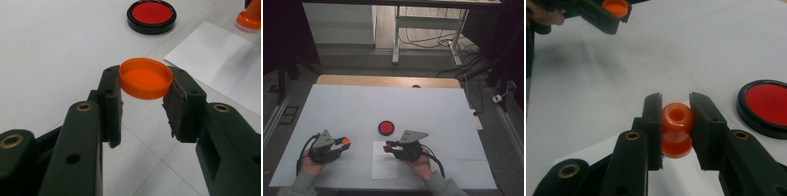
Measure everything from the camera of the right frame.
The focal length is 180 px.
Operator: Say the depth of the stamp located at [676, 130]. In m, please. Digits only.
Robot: 0.081
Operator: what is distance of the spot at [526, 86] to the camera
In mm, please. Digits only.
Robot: 1321
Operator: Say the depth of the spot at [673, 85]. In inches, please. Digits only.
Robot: 8.7
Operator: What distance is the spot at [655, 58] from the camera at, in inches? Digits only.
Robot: 10.5
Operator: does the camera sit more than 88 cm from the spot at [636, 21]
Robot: no
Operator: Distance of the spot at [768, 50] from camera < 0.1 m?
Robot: no
